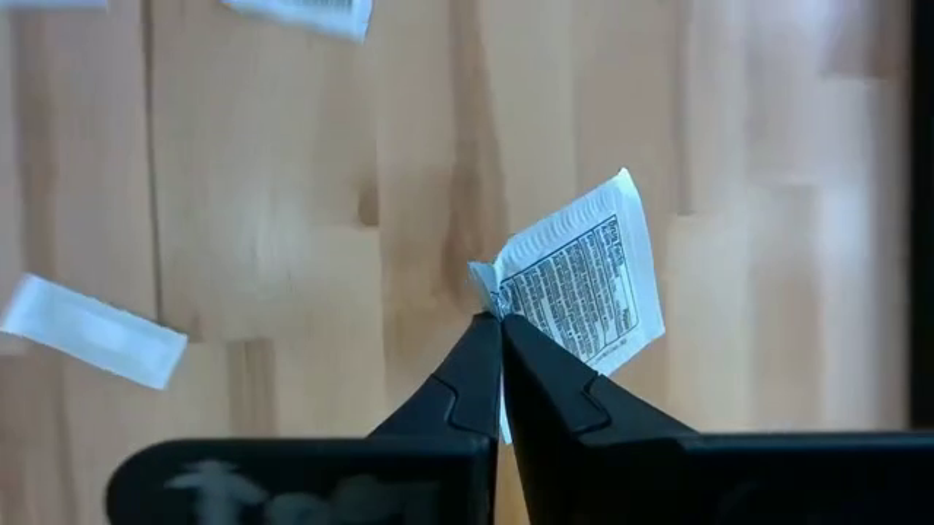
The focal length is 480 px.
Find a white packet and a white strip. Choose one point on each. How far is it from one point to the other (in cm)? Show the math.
White packet: at (569, 277), depth ≈ 11.6 cm
White strip: at (63, 320), depth ≈ 17.8 cm
Offset across the image ≈ 17.8 cm
Depth offset = 17.8 - 11.6 = 6.2 cm
Straight-line distance = √(offset across the image² + depth offset²) = √(17.8² + 6.2²) = 18.8 cm
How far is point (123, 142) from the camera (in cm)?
18.0
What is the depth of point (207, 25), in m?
0.18
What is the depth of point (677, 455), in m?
0.04
